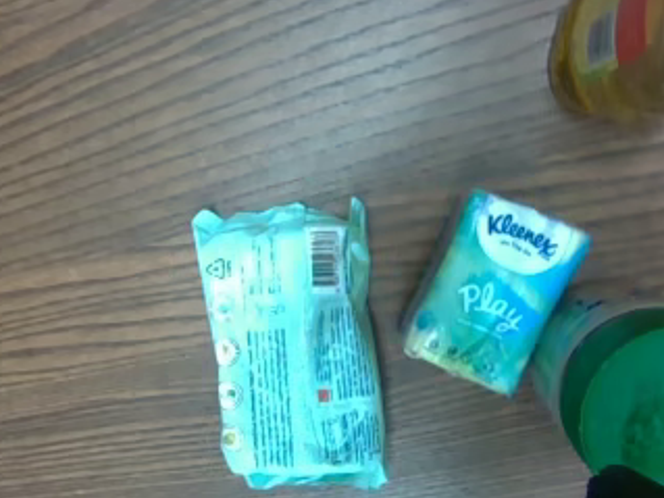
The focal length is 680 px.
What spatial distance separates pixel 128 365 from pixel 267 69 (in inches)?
6.17

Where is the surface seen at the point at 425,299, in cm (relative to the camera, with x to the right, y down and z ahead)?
(3.8, 2.1, 28.4)

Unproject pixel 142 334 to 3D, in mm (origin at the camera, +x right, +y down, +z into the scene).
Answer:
(-93, 42, 322)

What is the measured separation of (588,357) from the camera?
23.6cm

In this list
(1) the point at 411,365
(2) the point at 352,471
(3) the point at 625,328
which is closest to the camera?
(3) the point at 625,328

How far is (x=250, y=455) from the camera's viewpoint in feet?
0.97

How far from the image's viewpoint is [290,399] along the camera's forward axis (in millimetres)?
292

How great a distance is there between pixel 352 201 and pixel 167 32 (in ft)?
0.38

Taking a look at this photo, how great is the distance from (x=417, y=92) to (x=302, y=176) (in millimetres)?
62

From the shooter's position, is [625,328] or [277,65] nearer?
[625,328]

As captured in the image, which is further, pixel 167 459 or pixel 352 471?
pixel 167 459

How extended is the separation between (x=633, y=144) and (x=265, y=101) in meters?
0.16

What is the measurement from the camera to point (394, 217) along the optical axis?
307 mm

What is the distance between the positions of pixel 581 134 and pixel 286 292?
14.2 cm

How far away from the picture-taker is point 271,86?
30.4cm

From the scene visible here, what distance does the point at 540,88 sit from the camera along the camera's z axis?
0.973 ft

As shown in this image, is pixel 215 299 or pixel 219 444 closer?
pixel 215 299

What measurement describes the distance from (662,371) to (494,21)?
15.6 cm

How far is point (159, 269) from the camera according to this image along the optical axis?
0.32 metres

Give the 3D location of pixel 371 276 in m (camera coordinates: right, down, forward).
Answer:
(0.017, 0.012, 0.311)

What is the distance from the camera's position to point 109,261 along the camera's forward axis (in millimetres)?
318

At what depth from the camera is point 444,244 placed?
285mm

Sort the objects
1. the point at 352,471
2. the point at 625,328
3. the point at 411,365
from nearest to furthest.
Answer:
1. the point at 625,328
2. the point at 352,471
3. the point at 411,365
